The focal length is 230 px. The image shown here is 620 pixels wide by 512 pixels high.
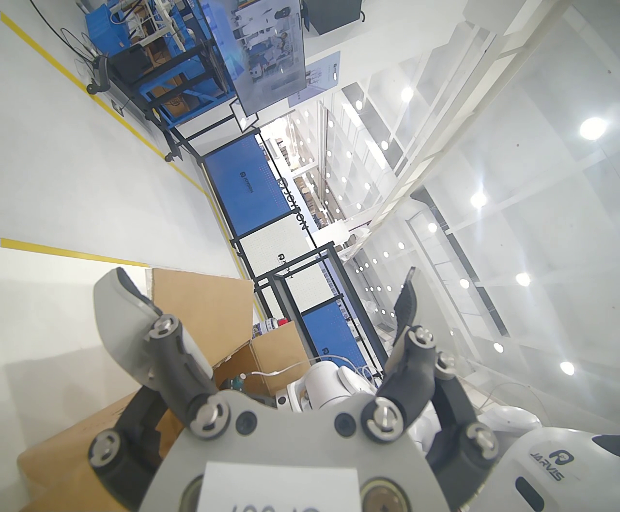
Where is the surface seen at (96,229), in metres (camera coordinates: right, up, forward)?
(-1.106, 0.173, 1.237)

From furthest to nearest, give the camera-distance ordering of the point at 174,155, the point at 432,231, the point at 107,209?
1. the point at 432,231
2. the point at 174,155
3. the point at 107,209

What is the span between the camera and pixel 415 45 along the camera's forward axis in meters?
3.444

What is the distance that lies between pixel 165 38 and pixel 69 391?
3.448m

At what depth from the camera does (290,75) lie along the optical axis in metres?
2.649

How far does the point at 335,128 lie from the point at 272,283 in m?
6.588

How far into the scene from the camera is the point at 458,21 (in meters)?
3.207

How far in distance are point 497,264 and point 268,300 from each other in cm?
520.1

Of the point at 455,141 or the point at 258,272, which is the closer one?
the point at 258,272

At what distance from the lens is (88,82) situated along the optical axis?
169.3 cm

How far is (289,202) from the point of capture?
11.446 ft

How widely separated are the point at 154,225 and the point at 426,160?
5686 millimetres

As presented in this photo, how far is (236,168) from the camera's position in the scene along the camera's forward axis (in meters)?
3.687

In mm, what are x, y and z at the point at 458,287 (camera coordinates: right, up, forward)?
(4331, -729, 6038)

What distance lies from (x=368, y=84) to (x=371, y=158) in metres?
1.810

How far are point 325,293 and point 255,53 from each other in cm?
284.6

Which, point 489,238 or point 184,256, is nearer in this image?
point 184,256

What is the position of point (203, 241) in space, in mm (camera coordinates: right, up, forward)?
(-1038, 213, 2582)

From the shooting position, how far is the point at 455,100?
162.08 inches

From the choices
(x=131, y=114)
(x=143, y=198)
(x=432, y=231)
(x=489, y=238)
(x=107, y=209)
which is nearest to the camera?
(x=107, y=209)

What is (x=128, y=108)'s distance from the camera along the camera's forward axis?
2185 mm

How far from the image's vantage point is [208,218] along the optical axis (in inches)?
119.90

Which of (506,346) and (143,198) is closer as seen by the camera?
(143,198)
